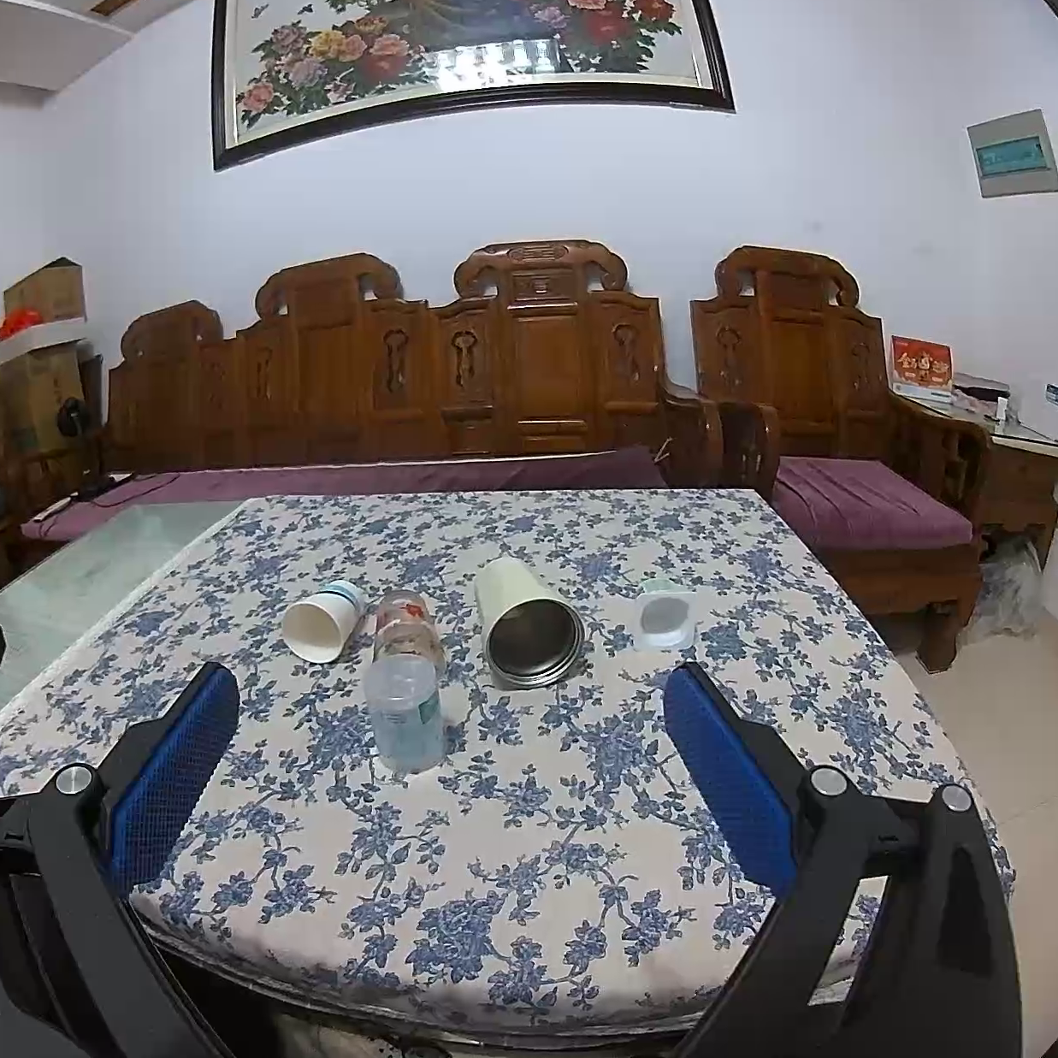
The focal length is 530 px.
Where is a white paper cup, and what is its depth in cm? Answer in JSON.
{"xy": [322, 620], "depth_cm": 50.9}
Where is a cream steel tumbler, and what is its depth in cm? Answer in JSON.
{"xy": [528, 623], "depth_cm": 50.0}
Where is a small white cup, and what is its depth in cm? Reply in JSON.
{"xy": [664, 618], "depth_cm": 48.0}
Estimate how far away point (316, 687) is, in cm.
48.5
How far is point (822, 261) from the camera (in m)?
1.20
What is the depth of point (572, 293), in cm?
143.6
